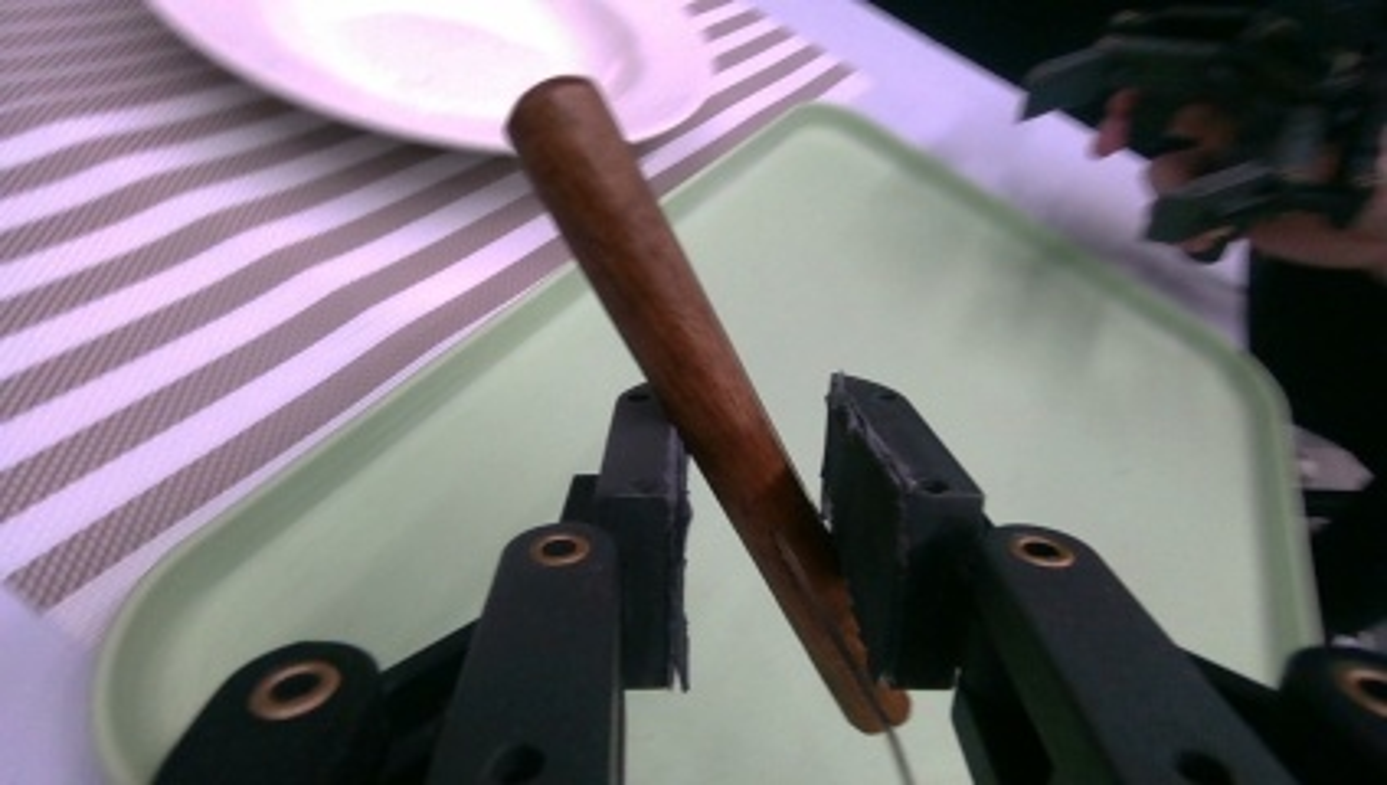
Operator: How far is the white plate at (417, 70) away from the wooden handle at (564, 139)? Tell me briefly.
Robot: Straight line: 245 mm.
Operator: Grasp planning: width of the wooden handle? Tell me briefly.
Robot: Something like 11 mm.
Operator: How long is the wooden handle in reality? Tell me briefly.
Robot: Looks like 95 mm.
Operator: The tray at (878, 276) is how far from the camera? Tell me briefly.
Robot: Somewhere near 303 mm.
